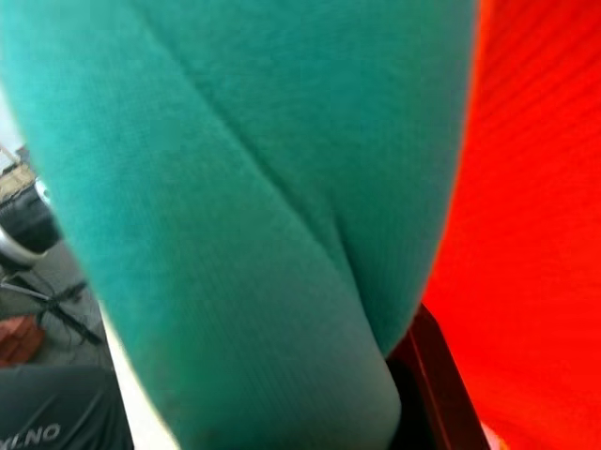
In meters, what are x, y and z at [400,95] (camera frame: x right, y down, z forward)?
(0.017, -0.022, 0.061)

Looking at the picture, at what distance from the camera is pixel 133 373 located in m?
0.063

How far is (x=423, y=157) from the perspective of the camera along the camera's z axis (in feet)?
0.208

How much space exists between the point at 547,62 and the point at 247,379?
13.0cm

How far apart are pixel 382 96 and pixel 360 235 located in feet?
0.077

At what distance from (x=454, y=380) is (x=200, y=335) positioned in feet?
0.140

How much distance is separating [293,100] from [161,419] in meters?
0.057

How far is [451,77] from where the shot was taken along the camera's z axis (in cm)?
6.6

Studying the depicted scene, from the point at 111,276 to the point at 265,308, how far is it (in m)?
0.026

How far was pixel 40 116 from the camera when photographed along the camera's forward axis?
0.197ft

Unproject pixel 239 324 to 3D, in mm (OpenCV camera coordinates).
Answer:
(-8, 15, 56)

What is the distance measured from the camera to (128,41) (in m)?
0.058

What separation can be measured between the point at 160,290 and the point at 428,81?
0.185 ft

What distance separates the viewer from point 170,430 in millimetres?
60

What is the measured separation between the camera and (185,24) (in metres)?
0.058

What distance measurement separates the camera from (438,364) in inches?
2.47

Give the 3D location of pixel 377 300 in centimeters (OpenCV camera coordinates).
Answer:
(1.4, 1.3, 6.5)

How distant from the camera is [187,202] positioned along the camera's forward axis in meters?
0.057
